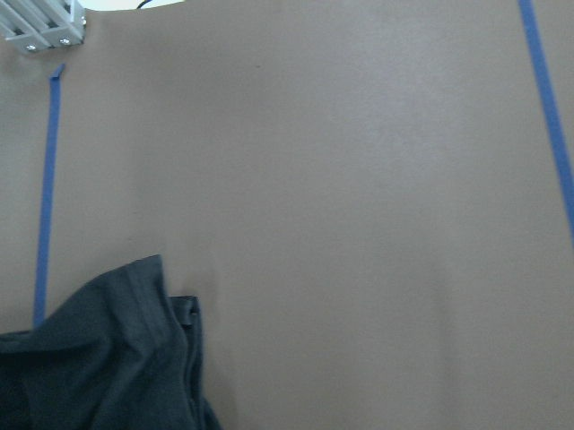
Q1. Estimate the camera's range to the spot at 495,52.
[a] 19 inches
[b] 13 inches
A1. b

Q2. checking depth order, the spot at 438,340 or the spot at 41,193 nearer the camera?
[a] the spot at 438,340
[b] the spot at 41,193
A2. a

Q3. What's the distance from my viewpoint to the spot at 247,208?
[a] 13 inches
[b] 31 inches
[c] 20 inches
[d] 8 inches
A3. a

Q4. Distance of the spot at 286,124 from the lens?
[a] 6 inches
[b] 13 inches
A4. b

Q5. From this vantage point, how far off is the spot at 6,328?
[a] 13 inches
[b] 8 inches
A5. a

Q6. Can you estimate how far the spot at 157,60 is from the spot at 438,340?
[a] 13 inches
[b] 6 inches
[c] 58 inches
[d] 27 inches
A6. a

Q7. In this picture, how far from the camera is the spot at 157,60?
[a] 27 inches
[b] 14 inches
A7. b

